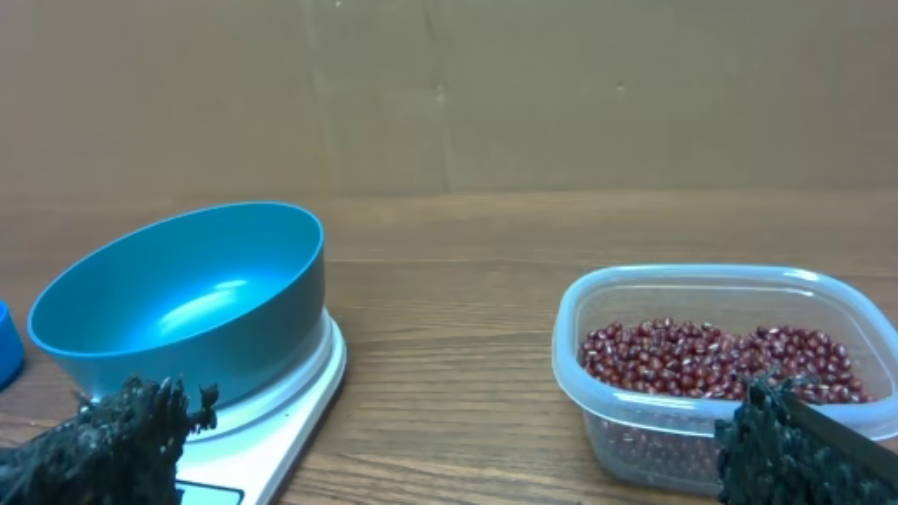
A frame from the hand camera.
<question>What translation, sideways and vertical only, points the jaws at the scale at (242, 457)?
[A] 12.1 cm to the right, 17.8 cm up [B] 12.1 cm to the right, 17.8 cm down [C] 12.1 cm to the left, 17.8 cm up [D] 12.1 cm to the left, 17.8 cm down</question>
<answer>D</answer>
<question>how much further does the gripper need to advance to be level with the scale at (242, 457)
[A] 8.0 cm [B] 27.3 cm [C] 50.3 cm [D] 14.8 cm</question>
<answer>D</answer>
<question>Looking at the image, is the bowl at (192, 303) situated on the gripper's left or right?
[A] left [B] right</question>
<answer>A</answer>
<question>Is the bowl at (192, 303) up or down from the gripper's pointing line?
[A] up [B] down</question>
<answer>B</answer>
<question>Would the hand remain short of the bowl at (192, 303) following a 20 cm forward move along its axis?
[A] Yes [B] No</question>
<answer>A</answer>
